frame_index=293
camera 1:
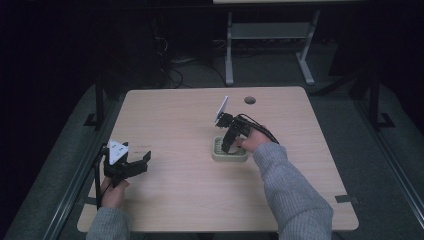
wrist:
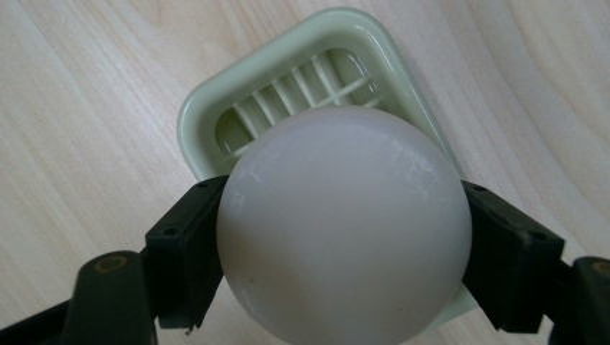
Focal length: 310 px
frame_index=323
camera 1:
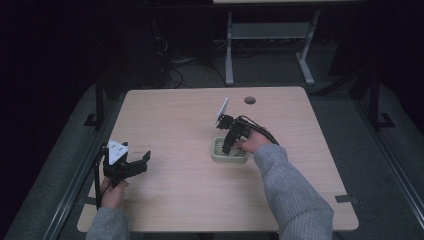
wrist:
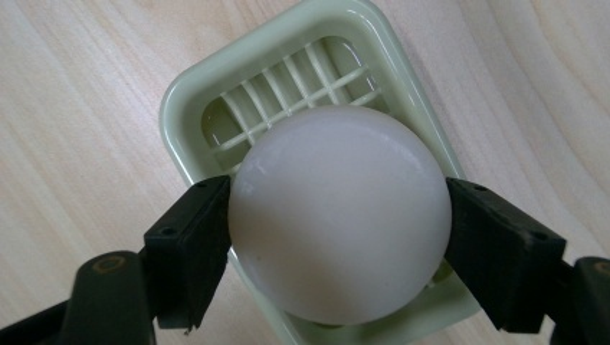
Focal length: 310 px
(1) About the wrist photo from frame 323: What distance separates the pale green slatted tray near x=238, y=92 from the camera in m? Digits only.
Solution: 0.115
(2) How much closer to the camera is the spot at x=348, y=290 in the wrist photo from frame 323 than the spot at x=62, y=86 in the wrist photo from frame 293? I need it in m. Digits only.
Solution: 0.064
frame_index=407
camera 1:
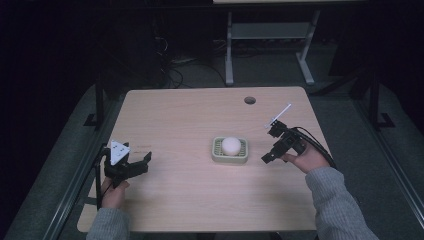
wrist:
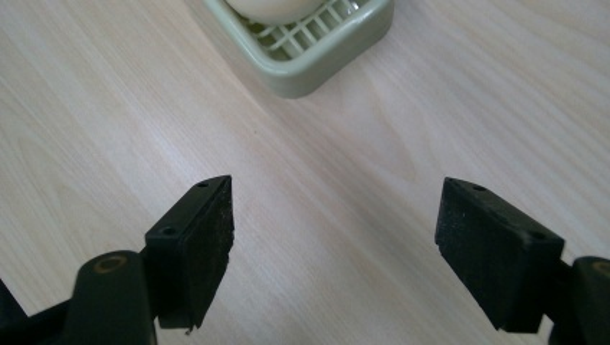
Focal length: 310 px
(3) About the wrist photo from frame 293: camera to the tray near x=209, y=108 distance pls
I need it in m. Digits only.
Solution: 0.109
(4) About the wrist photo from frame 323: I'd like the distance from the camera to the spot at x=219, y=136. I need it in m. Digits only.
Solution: 0.118
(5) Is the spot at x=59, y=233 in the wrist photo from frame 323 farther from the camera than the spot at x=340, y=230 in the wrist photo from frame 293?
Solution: Yes
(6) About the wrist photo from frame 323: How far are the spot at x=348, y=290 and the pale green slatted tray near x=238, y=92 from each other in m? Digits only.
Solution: 0.078
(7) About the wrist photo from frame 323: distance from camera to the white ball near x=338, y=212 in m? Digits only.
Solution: 0.076
